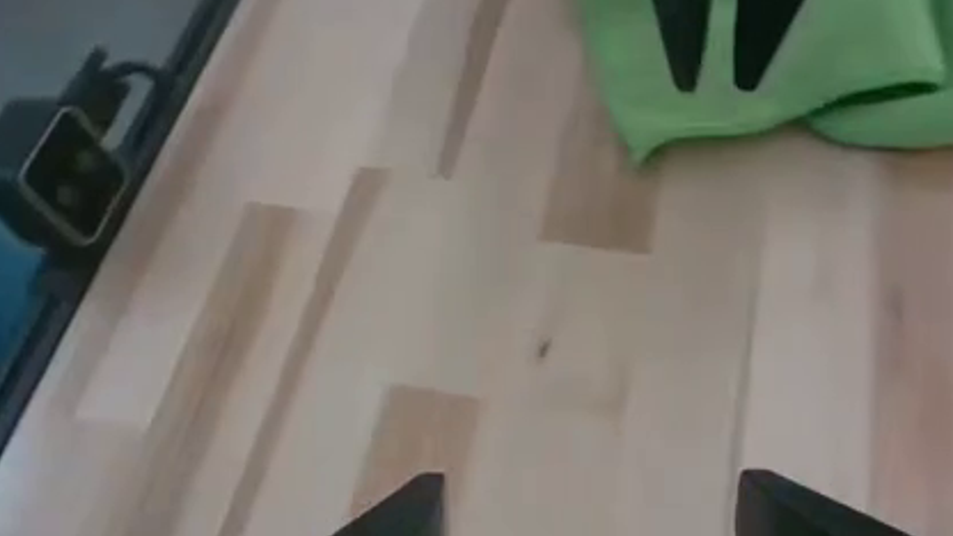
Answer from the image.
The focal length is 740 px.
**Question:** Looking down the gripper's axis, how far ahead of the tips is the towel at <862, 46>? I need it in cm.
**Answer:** 24.1

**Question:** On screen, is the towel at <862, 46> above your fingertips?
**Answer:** yes

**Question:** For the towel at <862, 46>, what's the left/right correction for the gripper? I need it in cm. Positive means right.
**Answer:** 13.2

